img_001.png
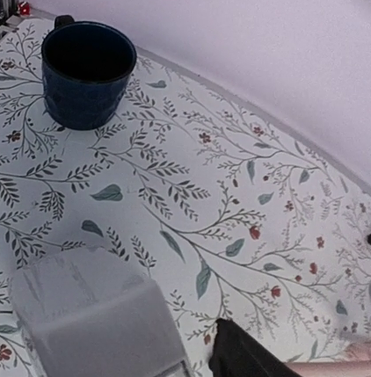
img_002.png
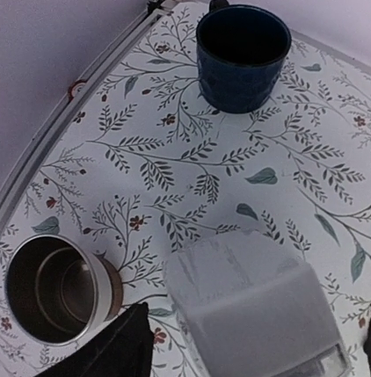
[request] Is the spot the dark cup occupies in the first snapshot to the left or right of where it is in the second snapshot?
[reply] left
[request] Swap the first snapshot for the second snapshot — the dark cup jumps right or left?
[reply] right
